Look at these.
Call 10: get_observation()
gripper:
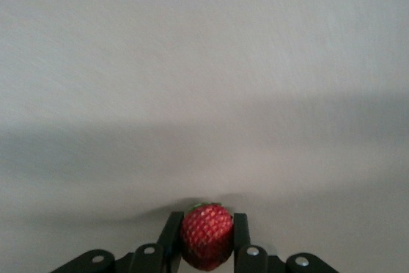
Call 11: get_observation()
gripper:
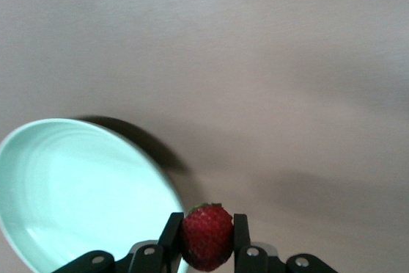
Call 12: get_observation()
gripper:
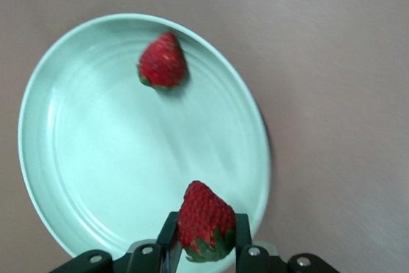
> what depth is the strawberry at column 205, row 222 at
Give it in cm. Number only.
13.6
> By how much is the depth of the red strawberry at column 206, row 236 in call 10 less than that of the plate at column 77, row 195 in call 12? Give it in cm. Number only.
10.8
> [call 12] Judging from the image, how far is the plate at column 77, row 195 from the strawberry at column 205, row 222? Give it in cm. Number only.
15.7
